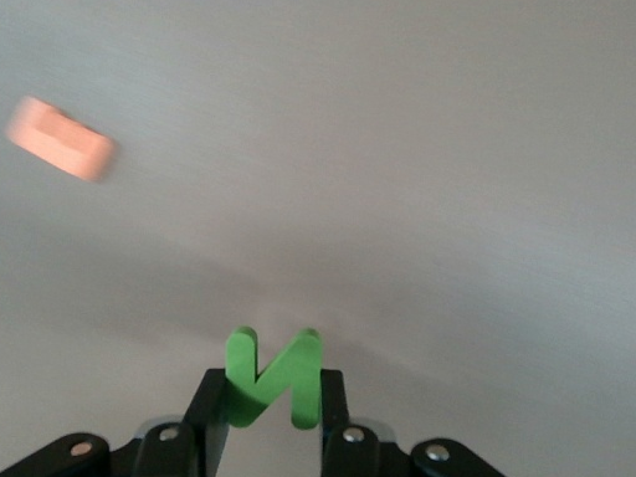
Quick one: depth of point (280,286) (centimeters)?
20.3
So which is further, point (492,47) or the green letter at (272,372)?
point (492,47)
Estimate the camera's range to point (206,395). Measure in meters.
0.145
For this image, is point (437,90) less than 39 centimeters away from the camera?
Yes.
